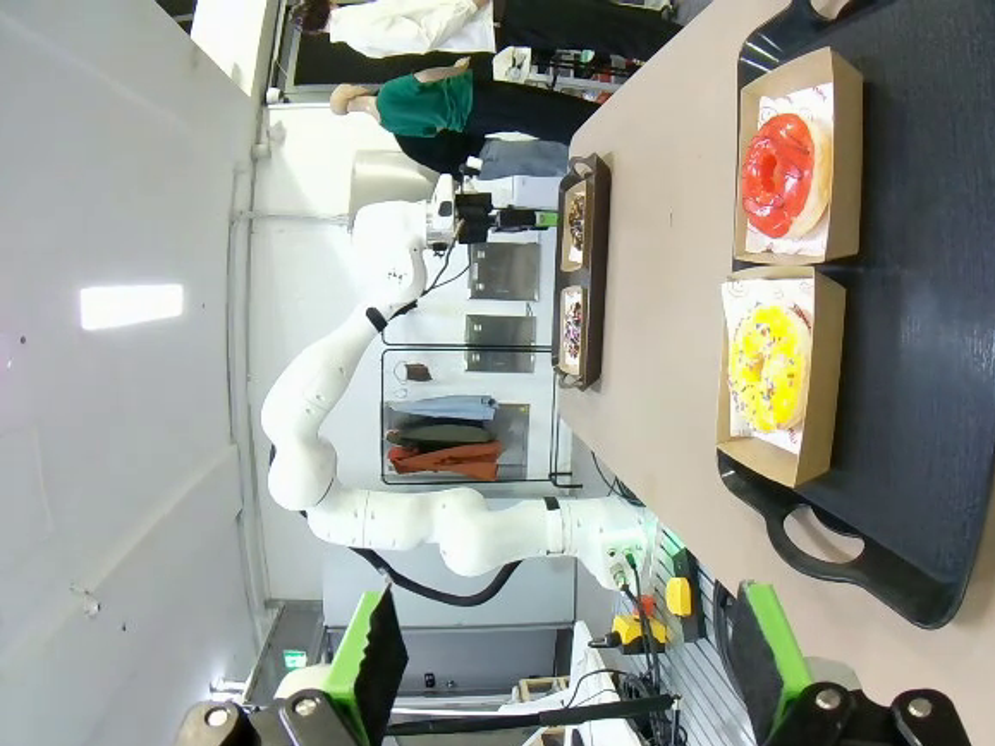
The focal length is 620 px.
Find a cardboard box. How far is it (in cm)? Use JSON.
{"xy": [818, 67], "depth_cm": 34.1}
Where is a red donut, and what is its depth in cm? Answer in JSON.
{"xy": [777, 171], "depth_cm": 38.7}
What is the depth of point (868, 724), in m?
0.088
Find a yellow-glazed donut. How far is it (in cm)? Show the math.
Pixel: (769, 348)
Opposite edges: (769, 305), (769, 432)
Size in pixels = 432 - 305 = 127 px
Real size: about 9.2 cm
Distance = focal length * real size / size in pixels = 620 * 9.2 / 127 = 44.9 cm
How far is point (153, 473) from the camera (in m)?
2.608
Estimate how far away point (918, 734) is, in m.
0.079
